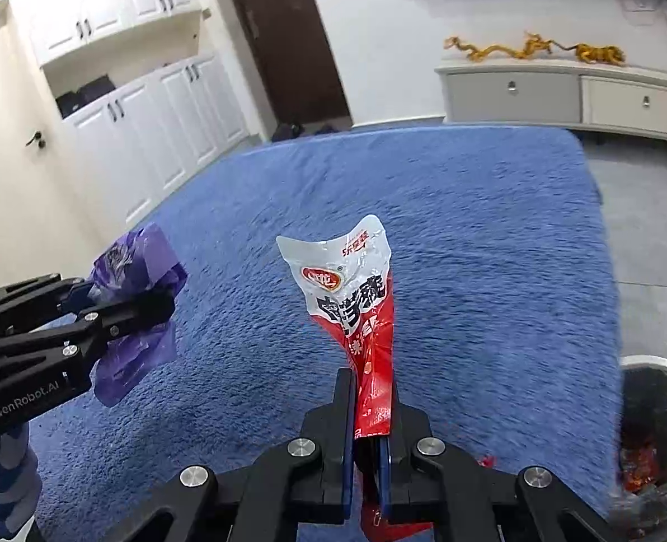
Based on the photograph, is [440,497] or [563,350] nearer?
[440,497]

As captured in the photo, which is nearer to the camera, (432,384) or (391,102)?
(432,384)

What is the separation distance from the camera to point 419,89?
1.635 metres

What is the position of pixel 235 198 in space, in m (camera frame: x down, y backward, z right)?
(-0.100, -0.457, -0.136)

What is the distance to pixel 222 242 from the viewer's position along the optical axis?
0.363 metres

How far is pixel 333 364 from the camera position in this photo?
7.63 inches

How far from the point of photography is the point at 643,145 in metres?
1.087

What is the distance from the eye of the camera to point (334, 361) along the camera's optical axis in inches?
7.68

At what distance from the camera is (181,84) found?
212.2 centimetres

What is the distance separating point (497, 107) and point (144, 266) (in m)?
1.539

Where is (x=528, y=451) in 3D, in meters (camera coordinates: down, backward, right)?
(0.079, -0.118, 0.084)

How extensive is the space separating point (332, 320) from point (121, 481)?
0.186 metres

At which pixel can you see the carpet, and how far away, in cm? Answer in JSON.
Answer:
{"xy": [470, 246], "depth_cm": 23.3}

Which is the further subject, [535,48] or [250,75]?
[250,75]

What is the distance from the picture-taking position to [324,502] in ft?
0.207

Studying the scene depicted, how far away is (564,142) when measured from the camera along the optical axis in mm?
323

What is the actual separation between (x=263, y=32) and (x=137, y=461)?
300.4 cm

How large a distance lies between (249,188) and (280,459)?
439 millimetres
